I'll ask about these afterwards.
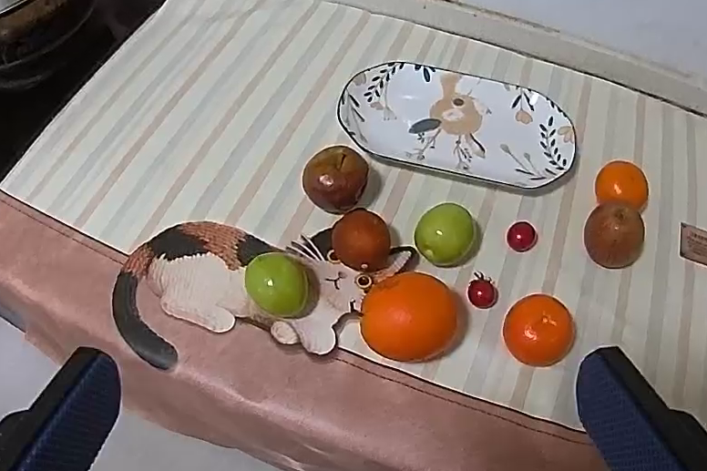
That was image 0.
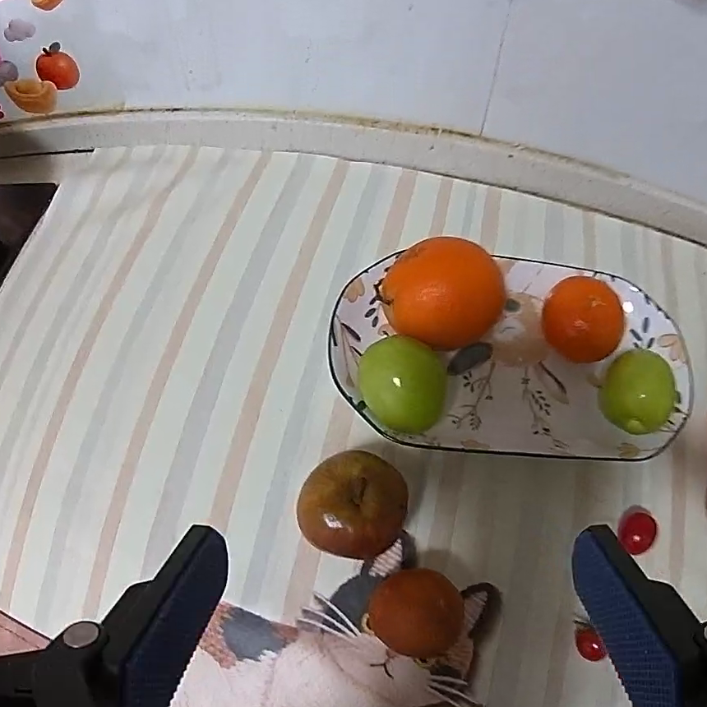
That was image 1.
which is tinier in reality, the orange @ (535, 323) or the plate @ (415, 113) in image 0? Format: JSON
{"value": "orange"}
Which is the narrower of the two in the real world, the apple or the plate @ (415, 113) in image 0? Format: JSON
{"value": "apple"}
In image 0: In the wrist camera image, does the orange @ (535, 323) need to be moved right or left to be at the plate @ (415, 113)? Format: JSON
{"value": "left"}
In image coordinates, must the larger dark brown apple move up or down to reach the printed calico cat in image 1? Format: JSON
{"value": "down"}
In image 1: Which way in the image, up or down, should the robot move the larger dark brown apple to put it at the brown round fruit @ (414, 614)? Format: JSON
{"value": "down"}
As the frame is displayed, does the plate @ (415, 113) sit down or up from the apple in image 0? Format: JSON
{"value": "up"}
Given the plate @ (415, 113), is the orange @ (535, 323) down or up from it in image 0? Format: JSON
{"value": "down"}
